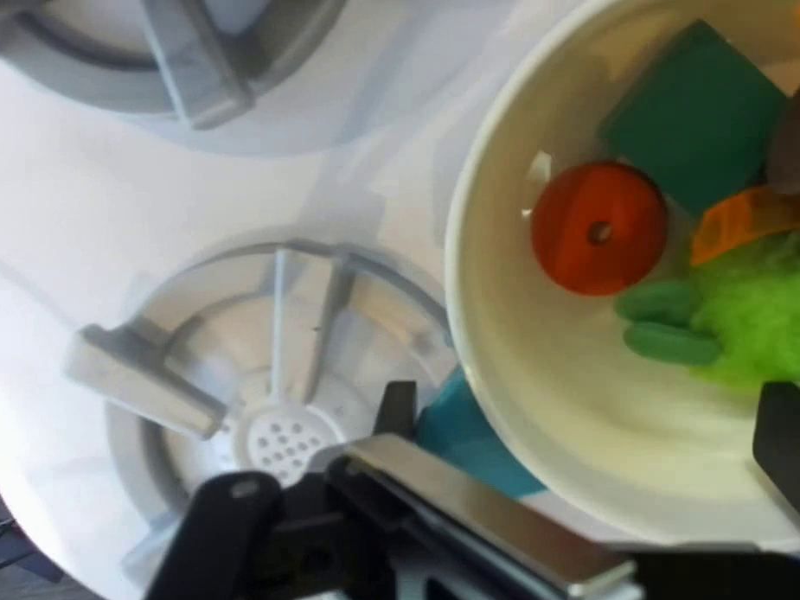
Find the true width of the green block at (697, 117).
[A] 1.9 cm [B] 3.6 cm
[B]
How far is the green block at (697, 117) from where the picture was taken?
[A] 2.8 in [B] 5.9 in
[B]
